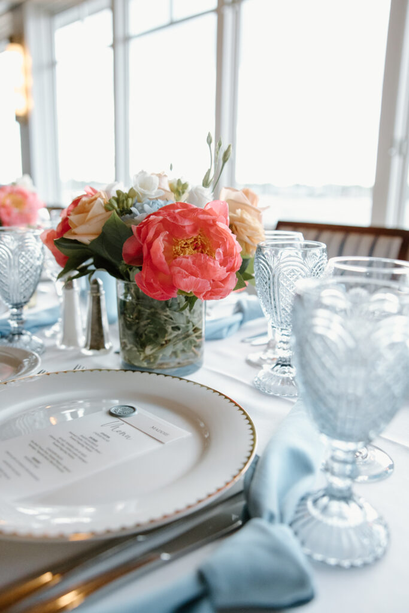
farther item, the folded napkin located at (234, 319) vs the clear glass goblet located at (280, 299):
the folded napkin
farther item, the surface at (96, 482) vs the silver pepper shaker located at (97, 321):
the silver pepper shaker located at (97, 321)
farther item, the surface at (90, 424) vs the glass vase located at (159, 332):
the glass vase located at (159, 332)
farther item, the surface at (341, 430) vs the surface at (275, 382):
the surface at (275, 382)
